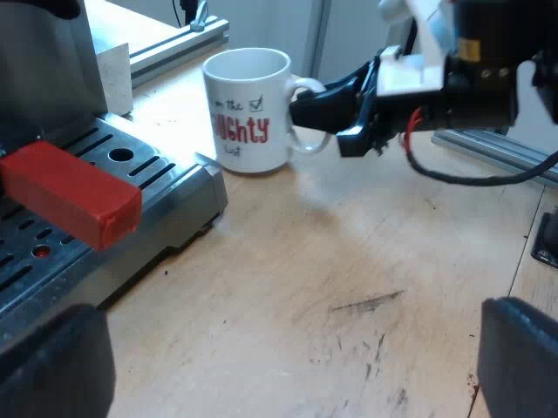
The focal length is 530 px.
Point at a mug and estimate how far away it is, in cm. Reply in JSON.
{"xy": [248, 109], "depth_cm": 46.6}
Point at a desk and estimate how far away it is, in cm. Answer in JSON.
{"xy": [349, 261], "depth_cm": 44.9}
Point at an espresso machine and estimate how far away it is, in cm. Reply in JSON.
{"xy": [173, 196], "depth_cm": 39.7}
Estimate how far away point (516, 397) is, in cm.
10.3
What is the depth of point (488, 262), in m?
0.472
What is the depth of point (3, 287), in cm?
31.6
